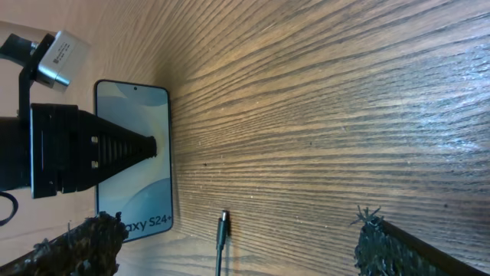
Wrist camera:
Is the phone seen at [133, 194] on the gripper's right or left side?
left
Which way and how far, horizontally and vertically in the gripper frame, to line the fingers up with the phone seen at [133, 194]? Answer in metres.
left: 0.110m; down: 0.083m
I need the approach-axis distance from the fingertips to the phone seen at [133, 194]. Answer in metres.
0.128m
